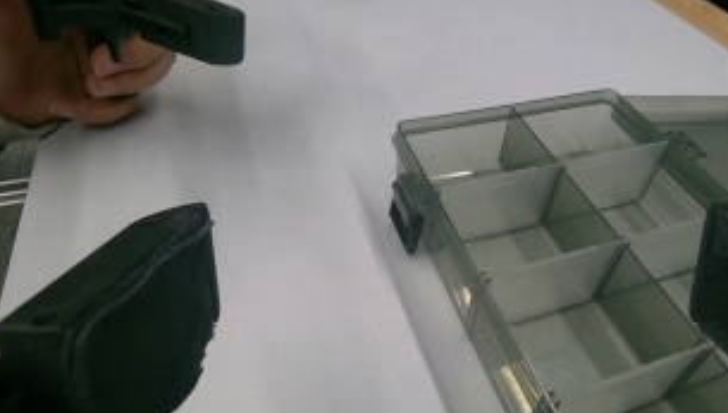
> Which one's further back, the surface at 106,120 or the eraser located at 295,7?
not visible
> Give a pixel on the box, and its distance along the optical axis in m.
574,261, 0.197 metres
